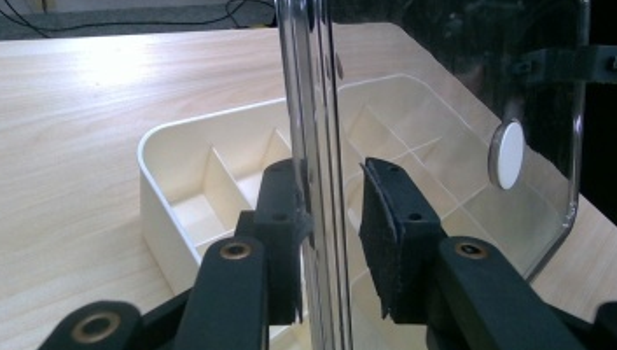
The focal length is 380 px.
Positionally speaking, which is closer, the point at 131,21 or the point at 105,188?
the point at 105,188

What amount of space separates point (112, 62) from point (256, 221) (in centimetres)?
33.4

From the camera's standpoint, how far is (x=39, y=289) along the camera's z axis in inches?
8.36

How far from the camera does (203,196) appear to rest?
0.288m

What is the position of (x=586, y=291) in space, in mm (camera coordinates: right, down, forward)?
(293, 123, 411)

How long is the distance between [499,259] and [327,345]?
0.049 m

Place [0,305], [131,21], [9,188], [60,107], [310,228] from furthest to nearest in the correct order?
[131,21] > [60,107] > [9,188] > [0,305] > [310,228]

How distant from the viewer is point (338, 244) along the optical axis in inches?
3.59

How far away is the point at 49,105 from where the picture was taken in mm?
289

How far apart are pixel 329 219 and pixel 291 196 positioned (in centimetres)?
1.0

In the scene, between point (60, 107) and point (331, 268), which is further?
point (60, 107)

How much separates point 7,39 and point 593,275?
148.0cm

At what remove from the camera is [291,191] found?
0.297 feet

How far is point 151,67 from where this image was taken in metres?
0.358

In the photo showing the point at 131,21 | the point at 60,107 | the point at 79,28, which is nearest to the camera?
the point at 60,107

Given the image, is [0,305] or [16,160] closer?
[0,305]

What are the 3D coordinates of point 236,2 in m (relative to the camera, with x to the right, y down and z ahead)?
(-0.351, -0.842, 1.821)

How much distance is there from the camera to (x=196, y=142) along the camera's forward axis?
9.76 inches

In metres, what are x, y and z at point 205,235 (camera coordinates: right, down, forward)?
(-0.075, 0.044, 0.273)

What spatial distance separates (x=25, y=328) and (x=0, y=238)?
5.8cm

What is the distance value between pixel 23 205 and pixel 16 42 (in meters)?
0.168

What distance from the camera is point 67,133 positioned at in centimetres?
28.0

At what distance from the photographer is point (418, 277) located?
0.078 m
